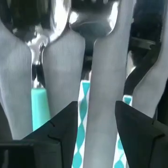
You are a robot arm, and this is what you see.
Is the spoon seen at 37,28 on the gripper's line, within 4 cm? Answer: no
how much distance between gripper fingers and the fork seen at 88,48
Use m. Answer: 0.043
